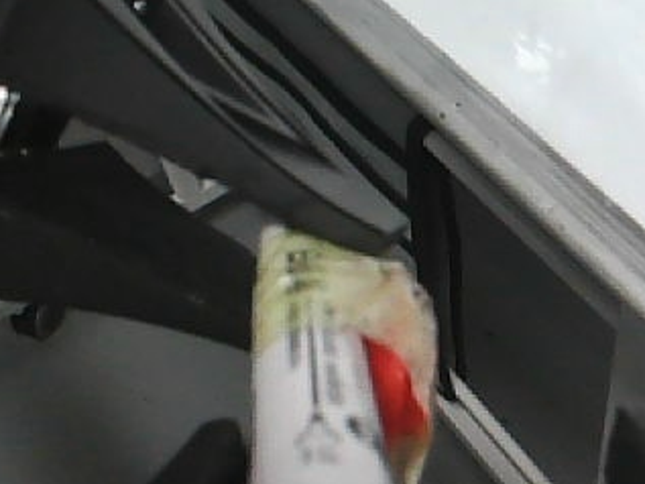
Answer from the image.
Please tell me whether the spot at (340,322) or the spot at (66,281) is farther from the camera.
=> The spot at (66,281).
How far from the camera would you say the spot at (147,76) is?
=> About 162 mm.
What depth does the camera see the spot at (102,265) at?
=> About 168 mm.
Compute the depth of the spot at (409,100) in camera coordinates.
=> About 345 mm.
